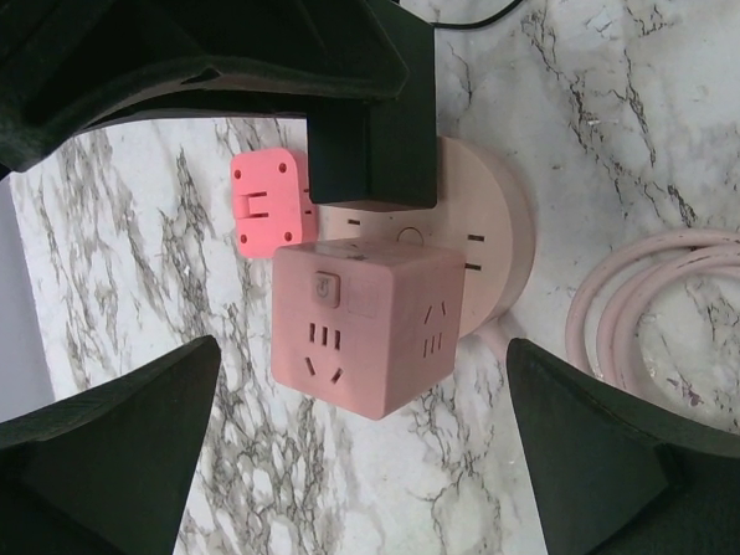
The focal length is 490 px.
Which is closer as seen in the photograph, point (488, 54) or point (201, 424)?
point (201, 424)

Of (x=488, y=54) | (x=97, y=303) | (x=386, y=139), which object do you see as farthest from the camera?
(x=97, y=303)

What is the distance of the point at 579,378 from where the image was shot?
0.106 metres

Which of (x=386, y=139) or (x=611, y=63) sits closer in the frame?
(x=386, y=139)

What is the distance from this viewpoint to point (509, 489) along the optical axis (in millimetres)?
247

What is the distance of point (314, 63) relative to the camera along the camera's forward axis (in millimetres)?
139

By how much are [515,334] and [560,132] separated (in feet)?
0.313

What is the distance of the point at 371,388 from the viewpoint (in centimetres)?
17.8

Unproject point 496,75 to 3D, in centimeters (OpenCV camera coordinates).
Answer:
(5.8, -9.4, 22.5)

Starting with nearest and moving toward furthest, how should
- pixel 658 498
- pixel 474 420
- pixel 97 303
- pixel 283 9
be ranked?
pixel 658 498 < pixel 283 9 < pixel 474 420 < pixel 97 303

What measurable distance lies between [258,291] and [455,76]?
189 mm

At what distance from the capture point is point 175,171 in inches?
14.82

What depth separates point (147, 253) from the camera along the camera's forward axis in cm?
41.5

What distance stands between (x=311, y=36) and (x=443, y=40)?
0.123 meters

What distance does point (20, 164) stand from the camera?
0.289ft

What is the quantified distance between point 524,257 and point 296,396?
18.9 cm

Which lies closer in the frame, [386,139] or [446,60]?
[386,139]

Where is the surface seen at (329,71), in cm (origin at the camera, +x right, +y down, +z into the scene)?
(-1.2, -6.0, 14.4)

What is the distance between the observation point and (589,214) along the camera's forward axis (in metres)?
0.209

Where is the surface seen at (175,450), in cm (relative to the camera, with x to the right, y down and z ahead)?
(-4.8, 4.2, 11.9)

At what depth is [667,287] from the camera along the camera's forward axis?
0.638 ft

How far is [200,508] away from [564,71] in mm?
427
